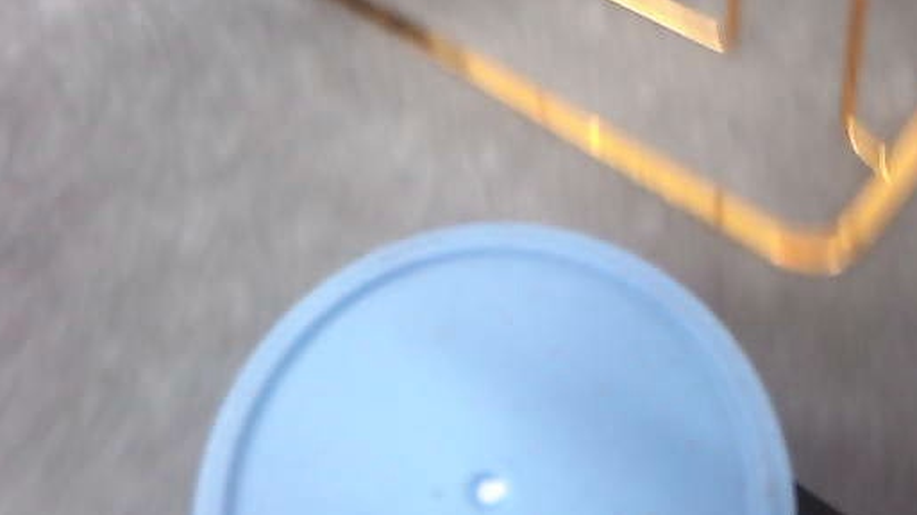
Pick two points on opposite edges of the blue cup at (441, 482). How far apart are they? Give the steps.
Actual span ≈ 6.0 cm
Opposite edges: (199, 482), (790, 482)
Apparent span = 790 − 199 = 591 px
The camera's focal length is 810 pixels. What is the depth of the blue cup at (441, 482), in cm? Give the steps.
Distance from the camera = focal length × actual span ÷ apparent span = 810 × 6.0 ÷ 591 = 8.2 cm
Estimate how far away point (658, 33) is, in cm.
22.3
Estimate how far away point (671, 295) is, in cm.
8.9
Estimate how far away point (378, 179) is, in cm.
22.5
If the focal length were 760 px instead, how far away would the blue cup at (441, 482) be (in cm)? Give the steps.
Distance from the camera = focal length × actual span ÷ apparent span = 760 × 6.0 ÷ 591 = 7.7 cm
